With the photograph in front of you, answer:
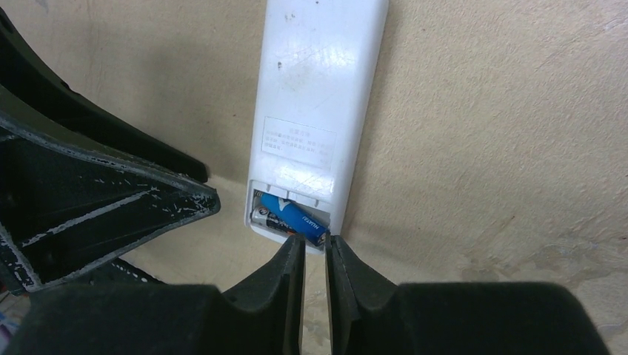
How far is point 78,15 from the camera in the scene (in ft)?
0.697

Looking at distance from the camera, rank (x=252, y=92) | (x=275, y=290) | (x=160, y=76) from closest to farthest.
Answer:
(x=275, y=290) → (x=252, y=92) → (x=160, y=76)

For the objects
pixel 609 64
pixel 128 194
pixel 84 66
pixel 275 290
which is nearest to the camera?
pixel 275 290

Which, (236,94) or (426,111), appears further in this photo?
(236,94)

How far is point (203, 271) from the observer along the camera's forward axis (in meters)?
0.225

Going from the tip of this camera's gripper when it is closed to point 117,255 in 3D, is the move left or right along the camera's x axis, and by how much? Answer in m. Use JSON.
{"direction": "left", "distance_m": 0.090}

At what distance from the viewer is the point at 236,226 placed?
0.204 metres

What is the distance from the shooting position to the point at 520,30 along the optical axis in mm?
126

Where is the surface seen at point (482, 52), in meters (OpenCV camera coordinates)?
(0.068, -0.054, 0.132)

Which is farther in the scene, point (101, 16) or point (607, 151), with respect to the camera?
point (101, 16)

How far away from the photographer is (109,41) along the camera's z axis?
0.679 feet

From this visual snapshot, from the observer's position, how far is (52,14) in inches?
8.72

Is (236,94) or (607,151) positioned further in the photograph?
(236,94)

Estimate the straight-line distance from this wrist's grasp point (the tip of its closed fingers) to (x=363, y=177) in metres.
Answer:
0.041

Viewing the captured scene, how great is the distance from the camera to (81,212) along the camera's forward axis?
0.445 ft

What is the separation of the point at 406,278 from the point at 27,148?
173 mm

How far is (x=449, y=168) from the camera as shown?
0.148 metres

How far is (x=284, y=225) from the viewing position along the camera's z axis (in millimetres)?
173

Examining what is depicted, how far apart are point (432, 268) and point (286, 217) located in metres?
0.078

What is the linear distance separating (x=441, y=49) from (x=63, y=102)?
0.173 metres

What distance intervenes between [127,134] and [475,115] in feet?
0.554

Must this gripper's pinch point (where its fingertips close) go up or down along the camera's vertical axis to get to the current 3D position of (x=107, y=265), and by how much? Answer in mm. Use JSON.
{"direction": "down", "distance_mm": 43}

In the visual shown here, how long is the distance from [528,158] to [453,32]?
0.204 feet

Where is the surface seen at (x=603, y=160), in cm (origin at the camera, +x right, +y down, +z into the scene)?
(11.2, -0.9, 12.5)

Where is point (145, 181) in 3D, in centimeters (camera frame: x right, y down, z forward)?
(-7.9, 0.0, 14.5)

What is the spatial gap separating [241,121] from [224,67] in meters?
0.031

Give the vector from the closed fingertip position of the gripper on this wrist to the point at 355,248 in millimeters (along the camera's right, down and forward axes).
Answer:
(21, 10, 27)
